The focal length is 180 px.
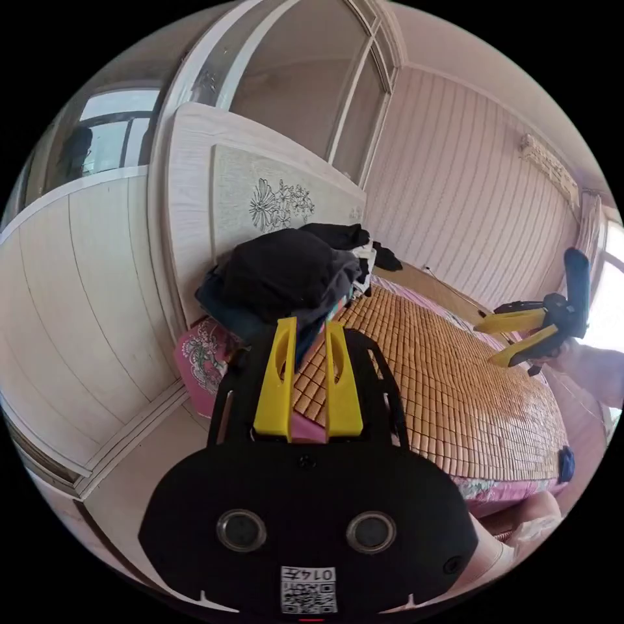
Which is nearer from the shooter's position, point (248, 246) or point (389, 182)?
point (248, 246)

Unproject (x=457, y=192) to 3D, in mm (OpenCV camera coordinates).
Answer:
(1414, -1252, 1199)

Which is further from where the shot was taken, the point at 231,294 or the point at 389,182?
the point at 389,182

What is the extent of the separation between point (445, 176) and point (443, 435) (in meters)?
2.120

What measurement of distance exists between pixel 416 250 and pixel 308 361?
188.0 cm

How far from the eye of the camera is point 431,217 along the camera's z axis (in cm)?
147.0

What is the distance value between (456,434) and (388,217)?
77.68 inches

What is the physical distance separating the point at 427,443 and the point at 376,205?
6.747 feet

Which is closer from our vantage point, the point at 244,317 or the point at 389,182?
the point at 244,317

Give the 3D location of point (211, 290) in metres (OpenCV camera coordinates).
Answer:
(-0.257, -0.072, 0.412)

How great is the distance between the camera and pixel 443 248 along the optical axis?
61.60 inches

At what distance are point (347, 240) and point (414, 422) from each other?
2.007ft

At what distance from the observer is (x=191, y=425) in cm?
67.7

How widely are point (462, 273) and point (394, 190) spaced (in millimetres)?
1148

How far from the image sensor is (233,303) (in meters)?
0.411

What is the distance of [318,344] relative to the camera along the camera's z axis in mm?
489

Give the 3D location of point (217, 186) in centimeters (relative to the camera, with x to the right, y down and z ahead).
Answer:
(-27.4, -37.4, 39.3)

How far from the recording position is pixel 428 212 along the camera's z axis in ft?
4.797

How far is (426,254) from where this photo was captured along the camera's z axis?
168.9 cm

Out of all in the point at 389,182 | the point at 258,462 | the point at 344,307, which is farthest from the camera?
the point at 389,182

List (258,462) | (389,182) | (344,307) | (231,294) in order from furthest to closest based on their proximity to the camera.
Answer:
(389,182) → (344,307) → (231,294) → (258,462)

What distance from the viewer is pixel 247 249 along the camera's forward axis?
0.392m

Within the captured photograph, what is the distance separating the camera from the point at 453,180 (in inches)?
45.63
